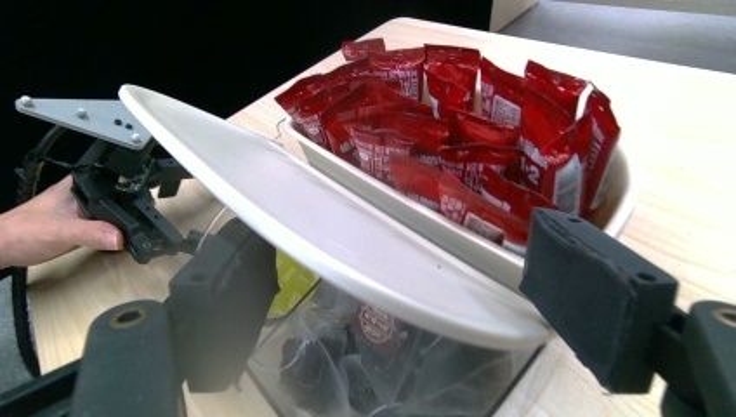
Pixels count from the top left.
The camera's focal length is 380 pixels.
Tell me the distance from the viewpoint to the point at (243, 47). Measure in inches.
Maybe 32.8 inches.

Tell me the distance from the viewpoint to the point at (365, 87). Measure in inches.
Maybe 6.6 inches.

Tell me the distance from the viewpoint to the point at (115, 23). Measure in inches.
Maybe 26.4 inches.

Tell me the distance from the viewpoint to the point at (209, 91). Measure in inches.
Maybe 32.5 inches.

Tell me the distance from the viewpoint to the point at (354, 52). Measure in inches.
Maybe 7.6 inches.

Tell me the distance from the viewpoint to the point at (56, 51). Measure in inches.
Maybe 24.9 inches.

